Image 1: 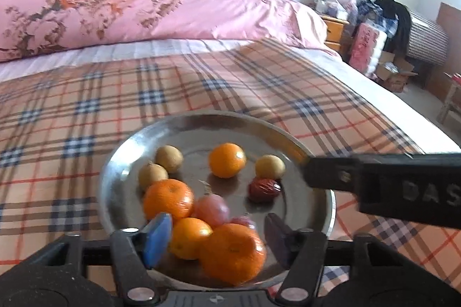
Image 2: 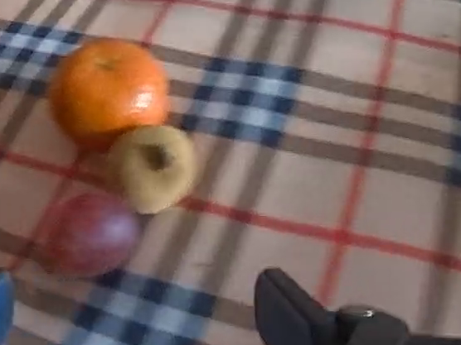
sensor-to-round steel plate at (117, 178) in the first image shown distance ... 0.23 m
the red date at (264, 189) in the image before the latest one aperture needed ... 0.03 m
